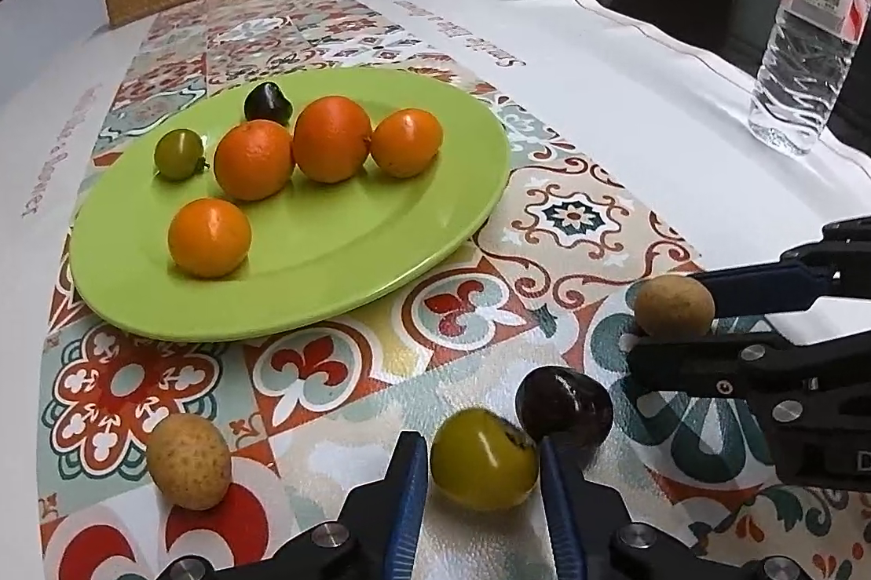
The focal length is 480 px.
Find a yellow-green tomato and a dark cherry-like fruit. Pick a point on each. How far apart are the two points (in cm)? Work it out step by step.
Yellow-green tomato: at (484, 458), depth ~ 11.1 cm
Dark cherry-like fruit: at (561, 411), depth ~ 12.0 cm
Difference across the image ~ 2.2 cm
Depth difference = 12.0 - 11.1 = 0.9 cm
Distance = sqrt(difference across the image**2 + depth difference**2) = sqrt(2.2**2 + 0.9**2) = 2.4 cm
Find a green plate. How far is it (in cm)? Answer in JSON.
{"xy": [347, 254], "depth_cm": 17.1}
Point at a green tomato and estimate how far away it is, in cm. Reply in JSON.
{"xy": [178, 153], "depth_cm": 20.1}
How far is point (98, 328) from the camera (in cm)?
15.7
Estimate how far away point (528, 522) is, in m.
0.126
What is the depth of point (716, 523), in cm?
12.5
